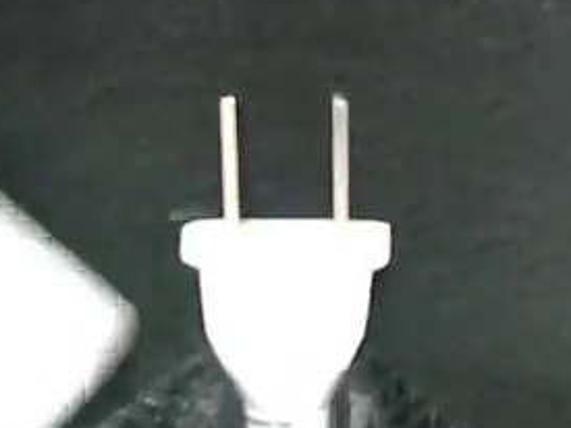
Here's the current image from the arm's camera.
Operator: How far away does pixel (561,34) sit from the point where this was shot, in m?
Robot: roughly 0.110m
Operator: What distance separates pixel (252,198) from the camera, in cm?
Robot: roughly 11.7cm
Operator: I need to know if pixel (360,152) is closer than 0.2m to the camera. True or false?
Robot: true
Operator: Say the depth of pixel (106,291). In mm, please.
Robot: roughly 121mm
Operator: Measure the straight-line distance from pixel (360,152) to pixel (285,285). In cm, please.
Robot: roughly 1.9cm
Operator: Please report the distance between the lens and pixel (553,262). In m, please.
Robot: roughly 0.116m
